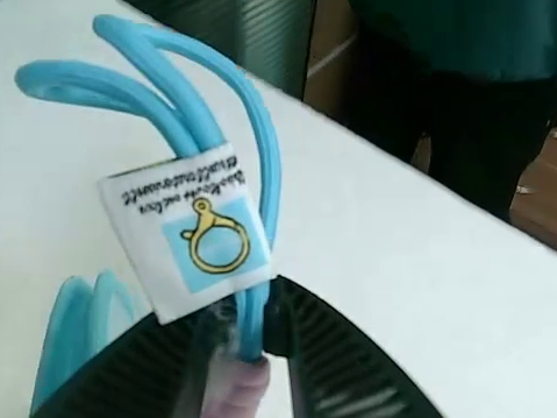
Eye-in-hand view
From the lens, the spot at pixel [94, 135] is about fifty centimetres away.
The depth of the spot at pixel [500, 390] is thirty-eight centimetres.
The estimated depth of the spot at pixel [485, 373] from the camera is thirty-nine centimetres.
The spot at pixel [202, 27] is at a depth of one hundred centimetres.
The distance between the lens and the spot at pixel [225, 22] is one hundred five centimetres.
